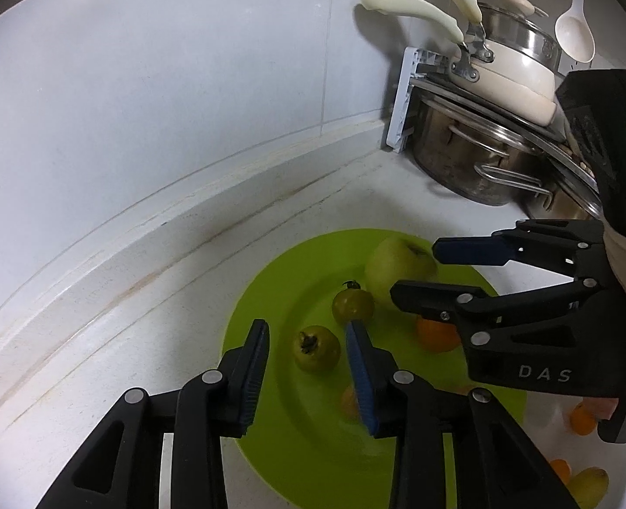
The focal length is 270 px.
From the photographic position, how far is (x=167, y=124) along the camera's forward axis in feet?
0.507

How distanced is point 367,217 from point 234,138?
0.495 ft

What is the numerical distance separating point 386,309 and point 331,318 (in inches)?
1.66

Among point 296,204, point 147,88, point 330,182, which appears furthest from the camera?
point 330,182

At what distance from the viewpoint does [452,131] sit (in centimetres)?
26.8

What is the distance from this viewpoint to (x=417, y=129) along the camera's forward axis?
1.086 ft

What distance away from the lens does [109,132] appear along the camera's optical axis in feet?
0.405

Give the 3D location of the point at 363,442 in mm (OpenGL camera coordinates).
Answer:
(30, -111, -128)

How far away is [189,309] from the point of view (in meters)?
0.186

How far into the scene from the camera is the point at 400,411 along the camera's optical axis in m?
0.063

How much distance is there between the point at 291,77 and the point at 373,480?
1.024 feet

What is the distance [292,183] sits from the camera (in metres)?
0.279

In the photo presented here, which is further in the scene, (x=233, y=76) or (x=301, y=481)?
(x=233, y=76)

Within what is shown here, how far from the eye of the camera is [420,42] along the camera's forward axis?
12.03 inches

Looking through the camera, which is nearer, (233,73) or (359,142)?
(233,73)

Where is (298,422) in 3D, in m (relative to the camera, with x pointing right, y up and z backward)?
(-0.008, -0.096, -0.132)

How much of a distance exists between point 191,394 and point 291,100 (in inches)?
9.89

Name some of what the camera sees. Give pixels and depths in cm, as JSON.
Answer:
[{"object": "small green fruit", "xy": [316, 349], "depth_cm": 14.5}, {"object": "lime-green plate", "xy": [311, 465], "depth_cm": 11.2}, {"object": "rack", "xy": [400, 101], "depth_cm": 30.5}]
